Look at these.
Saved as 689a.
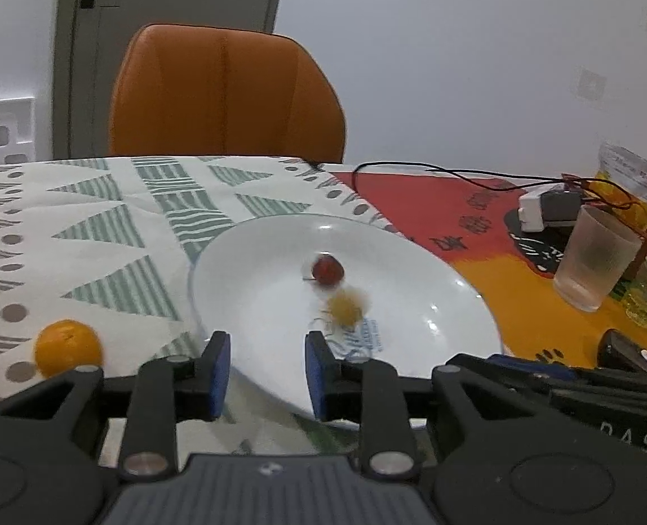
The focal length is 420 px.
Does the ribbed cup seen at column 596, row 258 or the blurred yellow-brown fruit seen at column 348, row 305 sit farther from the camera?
The ribbed cup
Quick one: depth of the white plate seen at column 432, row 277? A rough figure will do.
13 in
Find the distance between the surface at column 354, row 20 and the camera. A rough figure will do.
47 in
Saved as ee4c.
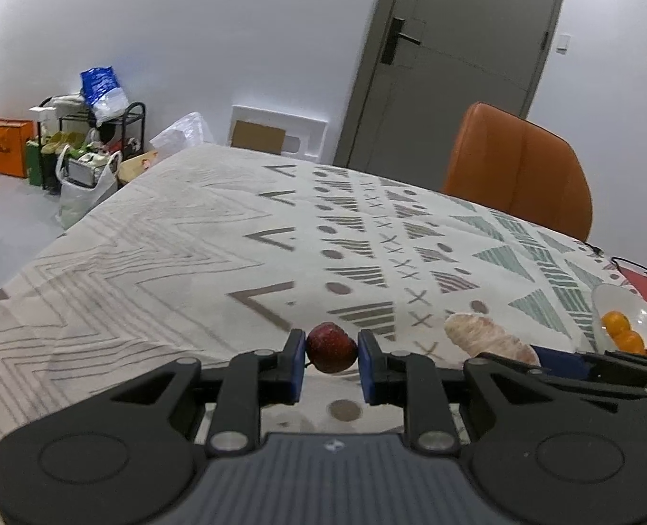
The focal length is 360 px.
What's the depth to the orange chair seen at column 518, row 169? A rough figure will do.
29 in
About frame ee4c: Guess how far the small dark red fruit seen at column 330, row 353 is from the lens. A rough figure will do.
5 in
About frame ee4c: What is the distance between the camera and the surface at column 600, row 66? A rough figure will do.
37 in
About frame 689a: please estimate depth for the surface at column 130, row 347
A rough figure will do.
9 in
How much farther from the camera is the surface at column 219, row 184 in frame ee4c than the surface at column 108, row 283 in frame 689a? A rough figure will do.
4 in
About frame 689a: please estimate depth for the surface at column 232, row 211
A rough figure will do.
16 in
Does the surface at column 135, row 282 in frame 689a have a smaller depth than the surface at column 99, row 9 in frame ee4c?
Yes
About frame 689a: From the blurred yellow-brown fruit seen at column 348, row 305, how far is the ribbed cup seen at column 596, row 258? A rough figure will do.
12 in
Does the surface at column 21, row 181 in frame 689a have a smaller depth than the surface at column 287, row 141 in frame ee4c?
Yes
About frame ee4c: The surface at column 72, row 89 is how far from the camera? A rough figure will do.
55 in
